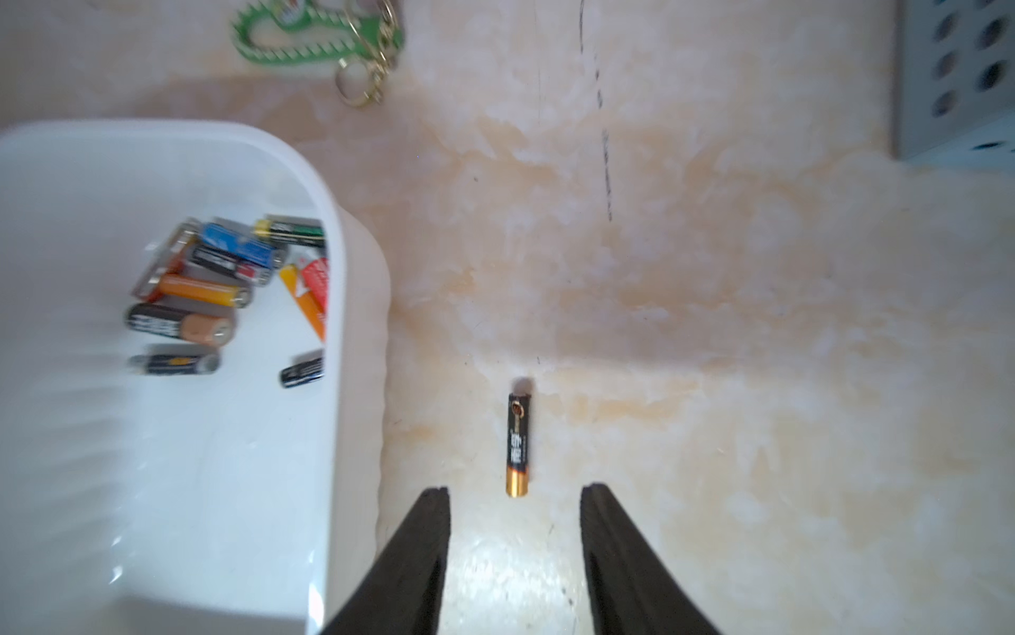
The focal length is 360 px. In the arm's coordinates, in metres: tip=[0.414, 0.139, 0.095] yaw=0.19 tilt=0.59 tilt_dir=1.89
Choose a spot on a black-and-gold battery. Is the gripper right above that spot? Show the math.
Black-and-gold battery: pixel (516, 400)
Spot straight below the gripper: (525, 450)
Offset right in the picture ≈ -0.004 m
Offset up in the picture ≈ 0.021 m
Picture right, in the arm's axes = (cos(yaw), sin(yaw)) = (cos(0.19), sin(0.19)) = (0.982, 0.189)
Picture up, in the arm's axes = (-sin(yaw), cos(yaw)) = (-0.189, 0.982)
Move = offset right × picture right + offset up × picture up = -0.004 × (0.982, 0.189) + 0.021 × (-0.189, 0.982) = (-0.008, 0.020) m
Goal = tip + move = (0.414, 0.139) + (-0.008, 0.020) = (0.406, 0.159) m
Length of the move = √((-0.008)² + 0.020²) = 0.022 m
Lined up (within 0.02 m)? 0.022 ≥ 0.02, so no
